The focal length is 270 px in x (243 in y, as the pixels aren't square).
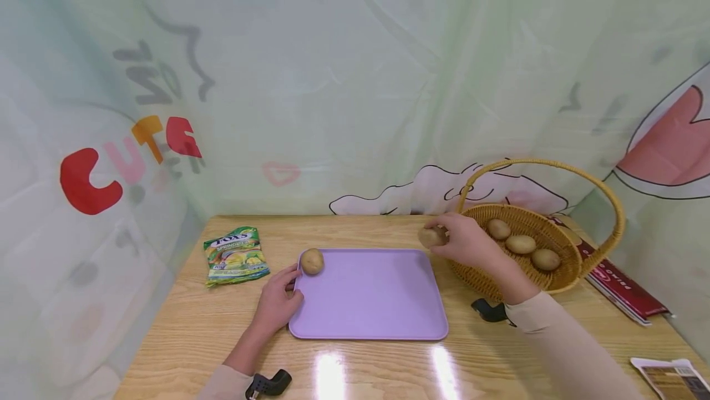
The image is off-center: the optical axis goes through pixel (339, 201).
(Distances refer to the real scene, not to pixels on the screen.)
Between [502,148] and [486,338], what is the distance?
40.8 centimetres

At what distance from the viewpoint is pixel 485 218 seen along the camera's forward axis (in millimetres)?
662

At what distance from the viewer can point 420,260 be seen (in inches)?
23.93

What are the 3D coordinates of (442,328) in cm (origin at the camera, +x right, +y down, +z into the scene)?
(19.4, 26.4, 49.7)

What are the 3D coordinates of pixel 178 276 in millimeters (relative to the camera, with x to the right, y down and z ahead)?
(-365, 190, 602)

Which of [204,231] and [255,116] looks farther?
[204,231]

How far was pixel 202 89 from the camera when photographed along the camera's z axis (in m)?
0.437

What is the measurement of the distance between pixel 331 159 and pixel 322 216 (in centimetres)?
24.2

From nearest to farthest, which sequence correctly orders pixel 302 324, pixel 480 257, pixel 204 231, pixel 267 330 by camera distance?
pixel 480 257
pixel 267 330
pixel 302 324
pixel 204 231

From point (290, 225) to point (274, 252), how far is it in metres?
0.100

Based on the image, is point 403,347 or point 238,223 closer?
point 403,347

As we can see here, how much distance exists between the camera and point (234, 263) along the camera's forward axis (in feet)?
1.949

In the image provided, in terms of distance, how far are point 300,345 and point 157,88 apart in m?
0.575

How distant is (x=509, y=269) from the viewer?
1.297 ft

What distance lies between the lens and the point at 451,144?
0.561m

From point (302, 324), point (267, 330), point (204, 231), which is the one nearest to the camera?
point (267, 330)

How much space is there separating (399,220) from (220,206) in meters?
0.474

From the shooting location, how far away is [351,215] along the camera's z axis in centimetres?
75.3

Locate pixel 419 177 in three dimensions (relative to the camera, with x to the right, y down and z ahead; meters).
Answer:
(0.204, -0.066, 0.672)

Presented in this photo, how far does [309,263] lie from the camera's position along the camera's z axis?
1.903 ft

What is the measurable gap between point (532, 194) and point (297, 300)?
2.044ft

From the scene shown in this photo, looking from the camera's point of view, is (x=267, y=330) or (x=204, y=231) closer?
(x=267, y=330)

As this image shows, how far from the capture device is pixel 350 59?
394 millimetres
